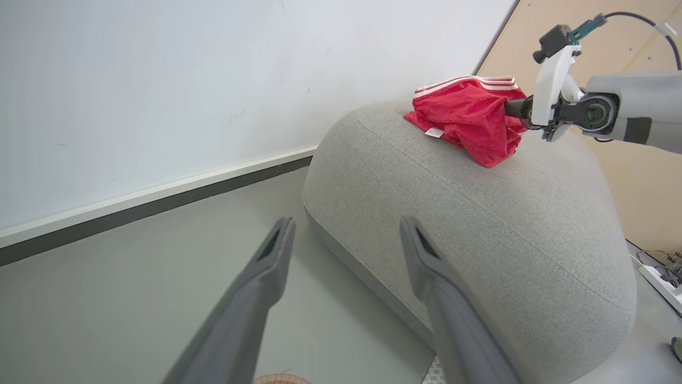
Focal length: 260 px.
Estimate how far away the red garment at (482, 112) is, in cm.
39.4
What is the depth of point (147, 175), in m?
0.49
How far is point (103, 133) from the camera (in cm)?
39.0
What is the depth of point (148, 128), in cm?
43.7
